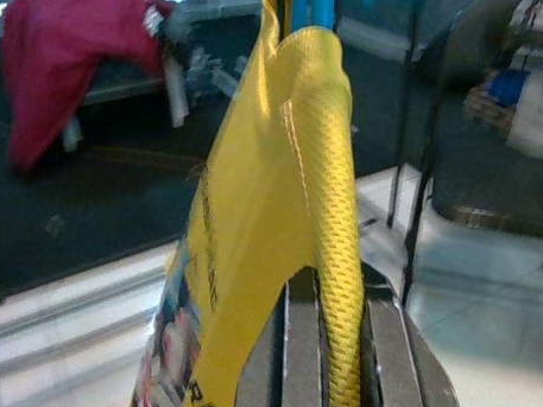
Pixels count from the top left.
Query: Is it the point at [321, 188] or the point at [316, 360] that's farther from the camera?
Result: the point at [321, 188]
Query: Depth reading at the point at [362, 355]?
Result: 3.0 inches
Query: Which is nearest the camera out of the point at [307, 145] and the point at [328, 396]?
Result: the point at [328, 396]
Query: please estimate depth for the point at [378, 335]
Result: 3.0 inches
